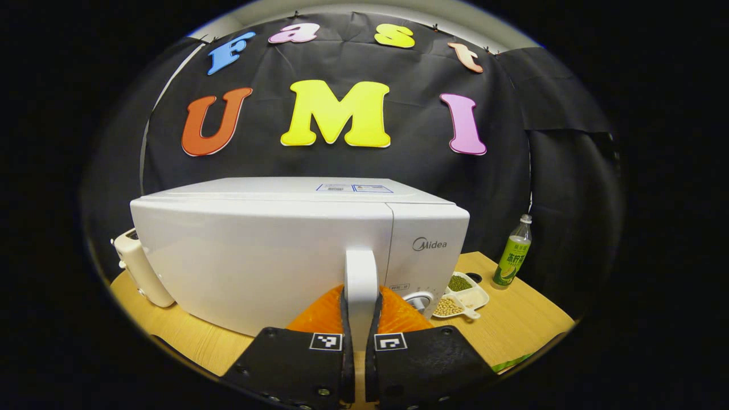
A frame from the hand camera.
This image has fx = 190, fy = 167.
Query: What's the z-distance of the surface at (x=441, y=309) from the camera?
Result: The distance between the lens and the surface at (x=441, y=309) is 257 millimeters.
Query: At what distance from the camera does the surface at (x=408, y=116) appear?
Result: The surface at (x=408, y=116) lies at roughly 508 millimeters from the camera.
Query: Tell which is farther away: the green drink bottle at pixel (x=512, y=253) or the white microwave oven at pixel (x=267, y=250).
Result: When the green drink bottle at pixel (x=512, y=253) and the white microwave oven at pixel (x=267, y=250) are compared by camera distance, the farther is the green drink bottle.
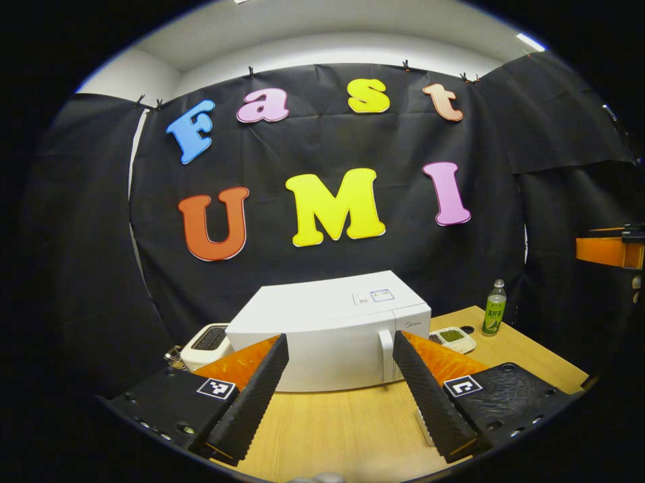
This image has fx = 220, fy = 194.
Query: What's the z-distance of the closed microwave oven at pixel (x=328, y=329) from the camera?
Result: The distance between the lens and the closed microwave oven at pixel (x=328, y=329) is 324 millimeters.
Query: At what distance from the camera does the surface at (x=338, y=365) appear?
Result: The surface at (x=338, y=365) lies at roughly 338 millimeters from the camera.
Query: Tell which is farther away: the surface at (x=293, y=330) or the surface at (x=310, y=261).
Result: When the surface at (x=293, y=330) and the surface at (x=310, y=261) are compared by camera distance, the farther is the surface at (x=310, y=261).
